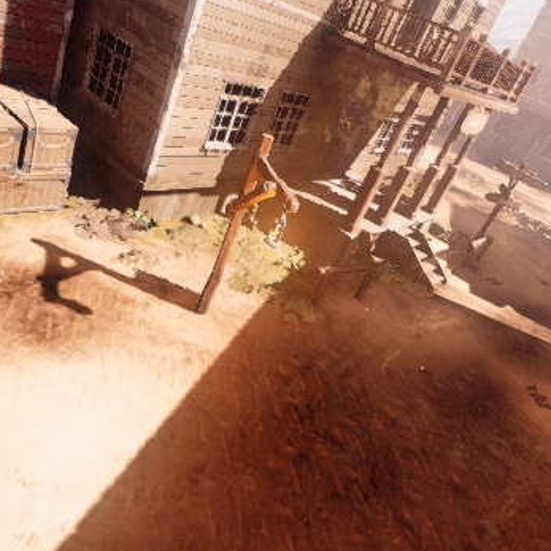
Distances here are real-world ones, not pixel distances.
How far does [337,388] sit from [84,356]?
165 inches

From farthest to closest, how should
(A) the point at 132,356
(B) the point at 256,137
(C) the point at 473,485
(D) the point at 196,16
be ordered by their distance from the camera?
1. (B) the point at 256,137
2. (D) the point at 196,16
3. (C) the point at 473,485
4. (A) the point at 132,356

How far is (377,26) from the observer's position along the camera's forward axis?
11.0m

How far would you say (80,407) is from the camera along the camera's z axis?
252 inches

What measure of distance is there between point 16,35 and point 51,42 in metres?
0.73

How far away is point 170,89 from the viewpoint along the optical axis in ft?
30.7

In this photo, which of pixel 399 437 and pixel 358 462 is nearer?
pixel 358 462

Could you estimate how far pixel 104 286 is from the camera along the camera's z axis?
864 cm

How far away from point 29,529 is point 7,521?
23cm

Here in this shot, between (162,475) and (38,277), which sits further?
(38,277)

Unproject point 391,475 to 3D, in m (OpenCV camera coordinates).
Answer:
(1.66, 2.90, 7.62)

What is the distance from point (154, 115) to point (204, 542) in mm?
7520

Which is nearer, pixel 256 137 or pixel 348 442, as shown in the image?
pixel 348 442

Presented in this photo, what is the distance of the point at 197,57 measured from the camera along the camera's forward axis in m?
9.39

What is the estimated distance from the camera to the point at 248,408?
7586mm

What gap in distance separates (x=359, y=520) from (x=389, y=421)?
2199 millimetres

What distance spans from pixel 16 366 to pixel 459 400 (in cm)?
779

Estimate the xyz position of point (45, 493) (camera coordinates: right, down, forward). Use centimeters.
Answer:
(-246, 230, 535)

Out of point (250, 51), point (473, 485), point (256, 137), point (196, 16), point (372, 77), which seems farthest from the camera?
point (372, 77)

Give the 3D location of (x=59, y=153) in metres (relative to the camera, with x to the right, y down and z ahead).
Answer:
(-4.14, -2.34, 9.40)

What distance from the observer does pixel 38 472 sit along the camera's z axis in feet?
18.1

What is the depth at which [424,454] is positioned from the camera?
8289 mm

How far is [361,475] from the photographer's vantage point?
7385 mm
